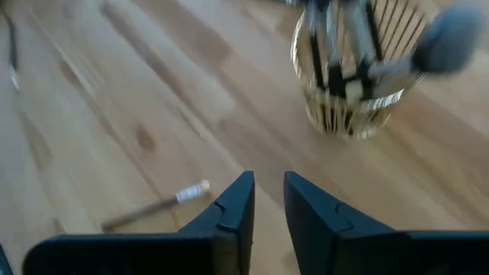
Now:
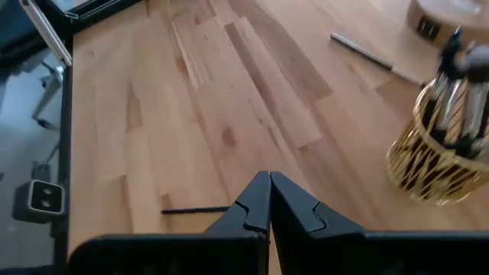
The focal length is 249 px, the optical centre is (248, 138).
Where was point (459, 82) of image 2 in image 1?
[331, 4]
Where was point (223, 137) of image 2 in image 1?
[139, 141]
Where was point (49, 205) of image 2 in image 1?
out of view
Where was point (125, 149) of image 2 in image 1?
[45, 190]
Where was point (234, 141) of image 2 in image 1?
[151, 140]
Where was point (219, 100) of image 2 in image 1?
[122, 99]
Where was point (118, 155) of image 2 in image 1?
[39, 199]
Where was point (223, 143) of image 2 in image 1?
[141, 147]
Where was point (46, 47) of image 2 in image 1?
out of view
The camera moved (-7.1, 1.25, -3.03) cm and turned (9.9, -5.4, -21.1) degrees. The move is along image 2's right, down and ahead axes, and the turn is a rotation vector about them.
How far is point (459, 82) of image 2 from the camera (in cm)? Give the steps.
Same point in image 1: (331, 4)
Lens distortion: small
Without the rotation = (331, 4) rotated by (-9.9, 5.4, 21.1) degrees = (386, 91)
Parallax in x = 386 - 459 = -73 px
Pixels from centre = 386 - 248 = 138 px
Depth = (focal length * move right - pixels from centre * move ahead) / parallax = (249 * (-7.1) - 138 * (-3.03)) / (-73) = (-1767.9 - (-418.14)) / (-73) = -1349.76 / (-73) = 18.5 cm
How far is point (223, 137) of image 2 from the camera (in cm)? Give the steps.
Same point in image 1: (139, 141)
Lens distortion: small
Without the rotation = (139, 141) rotated by (-9.9, 5.4, 21.1) degrees = (163, 148)
Parallax in x = 163 - 223 = -60 px
Pixels from centre = 163 - 248 = -85 px
Depth = (focal length * move right - pixels from centre * move ahead) / parallax = (249 * (-7.1) - (-85) * (-3.03)) / (-60) = (-1767.9 - 257.55) / (-60) = -2025.45 / (-60) = 33.8 cm
